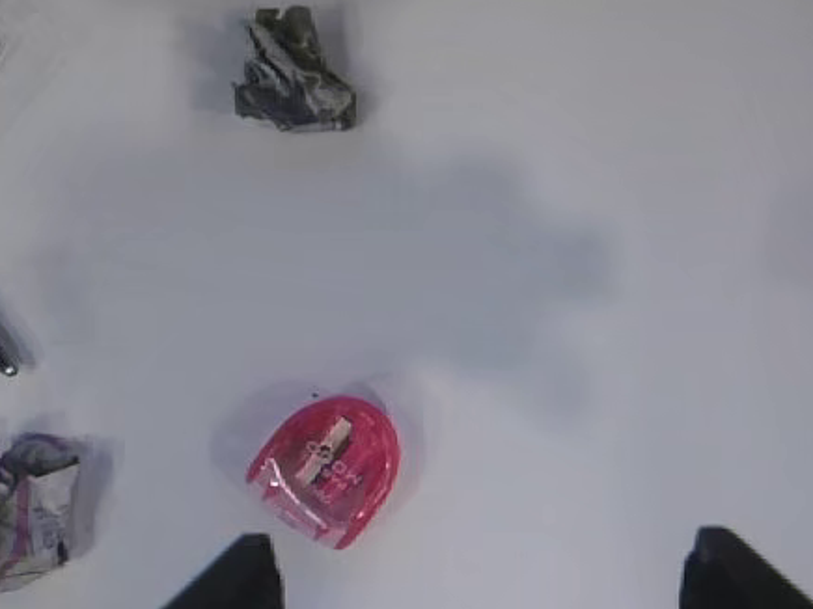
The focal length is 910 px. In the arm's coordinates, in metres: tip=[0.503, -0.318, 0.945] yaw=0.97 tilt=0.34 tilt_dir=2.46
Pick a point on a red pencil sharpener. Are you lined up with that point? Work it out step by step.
Red pencil sharpener: at (327, 466)
Going straight down, the gripper lands at: (453, 402)
Error right in the picture ≈ -0.037 m
Error up in the picture ≈ -0.015 m
Picture right, in the arm's axes = (cos(yaw), sin(yaw)) = (cos(0.97), sin(0.97)) = (0.565, 0.825)
Picture up, in the arm's axes = (-sin(yaw), cos(yaw)) = (-0.825, 0.565)
Move = error right · picture right + error up · picture up = -0.037 · (0.565, 0.825) + (-0.015) · (-0.825, 0.565) = (-0.009, -0.039) m
New position = tip + move = (0.503, -0.318) + (-0.009, -0.039) = (0.494, -0.357) m
Length of the move = √((-0.009)² + (-0.039)²) = 0.040 m
Lined up (within 0.02 m)? 0.040 ≥ 0.02, so no
